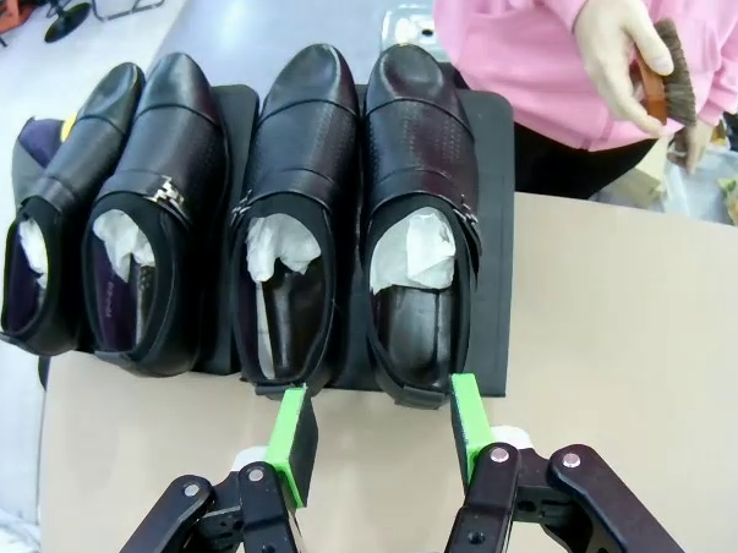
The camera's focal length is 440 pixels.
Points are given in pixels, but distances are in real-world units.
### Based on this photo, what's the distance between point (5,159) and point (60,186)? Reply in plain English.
approx 222.2 cm

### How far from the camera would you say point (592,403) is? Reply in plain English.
The camera is 38.1 cm from point (592,403).

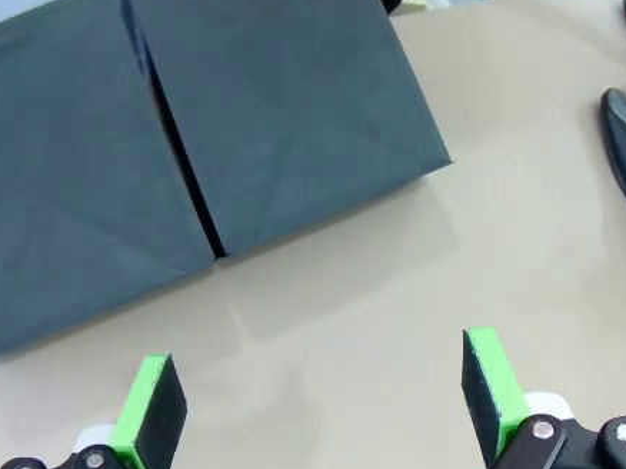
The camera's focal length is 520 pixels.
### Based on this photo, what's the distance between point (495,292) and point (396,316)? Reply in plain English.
approx 10.5 cm

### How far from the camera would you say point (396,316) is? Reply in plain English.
The camera is 45.7 cm from point (396,316).

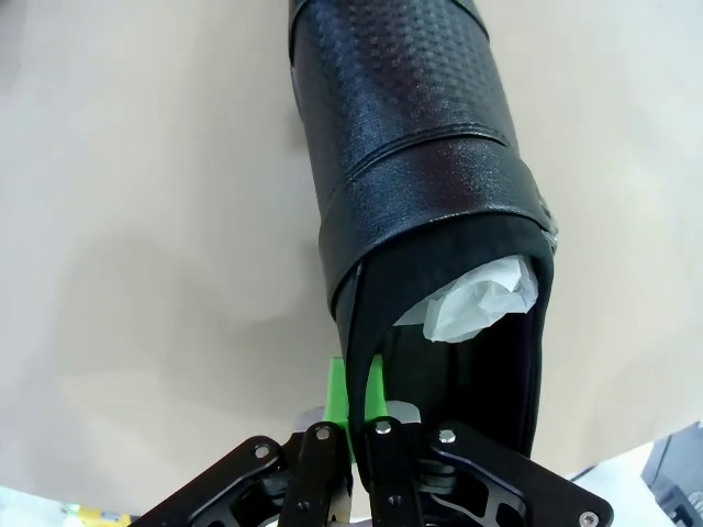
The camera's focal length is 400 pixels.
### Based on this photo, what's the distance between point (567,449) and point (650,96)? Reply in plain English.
approx 26.2 cm

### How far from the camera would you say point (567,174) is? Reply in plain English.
The camera is 19.6 cm from point (567,174).

